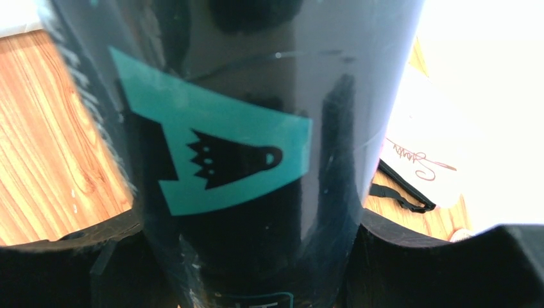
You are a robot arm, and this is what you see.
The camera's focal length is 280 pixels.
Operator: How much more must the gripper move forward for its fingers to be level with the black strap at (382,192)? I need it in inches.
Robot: 5.6 in
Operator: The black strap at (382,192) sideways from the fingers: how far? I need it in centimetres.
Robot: right by 18.1 cm
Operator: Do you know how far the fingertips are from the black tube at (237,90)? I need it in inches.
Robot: 4.3 in
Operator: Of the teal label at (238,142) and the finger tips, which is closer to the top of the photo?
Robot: the teal label at (238,142)
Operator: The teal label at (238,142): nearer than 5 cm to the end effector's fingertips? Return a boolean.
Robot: false
